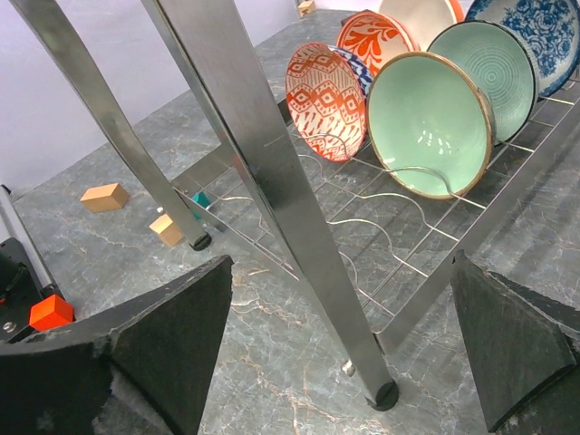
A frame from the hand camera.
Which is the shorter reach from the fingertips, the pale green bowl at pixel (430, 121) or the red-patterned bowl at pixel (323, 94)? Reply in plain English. Comparing distances from the fingertips to the pale green bowl at pixel (430, 121) and to the red-patterned bowl at pixel (323, 94), the shorter one belongs to the pale green bowl.
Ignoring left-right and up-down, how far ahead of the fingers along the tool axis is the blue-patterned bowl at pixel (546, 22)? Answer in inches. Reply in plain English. The approach depth from the fingertips to the blue-patterned bowl at pixel (546, 22) is about 12.2 in.
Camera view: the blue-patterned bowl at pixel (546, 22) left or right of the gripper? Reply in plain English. Measured against the claw, the blue-patterned bowl at pixel (546, 22) lies right.
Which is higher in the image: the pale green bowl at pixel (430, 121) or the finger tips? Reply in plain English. The pale green bowl at pixel (430, 121) is higher in the image.
